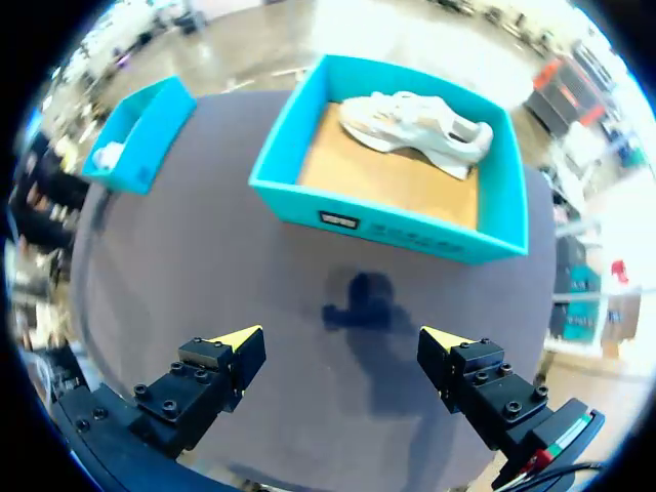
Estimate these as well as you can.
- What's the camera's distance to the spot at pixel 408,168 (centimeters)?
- Estimated at 37.4 centimeters.
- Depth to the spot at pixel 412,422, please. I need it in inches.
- Its depth is about 12.1 inches.
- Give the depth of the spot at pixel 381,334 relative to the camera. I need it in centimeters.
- Estimated at 33.5 centimeters.
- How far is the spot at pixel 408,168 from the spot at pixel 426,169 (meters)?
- Estimated: 0.039 meters.
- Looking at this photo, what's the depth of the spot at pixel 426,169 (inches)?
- The spot at pixel 426,169 sits about 14.8 inches away.
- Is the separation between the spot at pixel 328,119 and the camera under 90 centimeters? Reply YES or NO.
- YES.
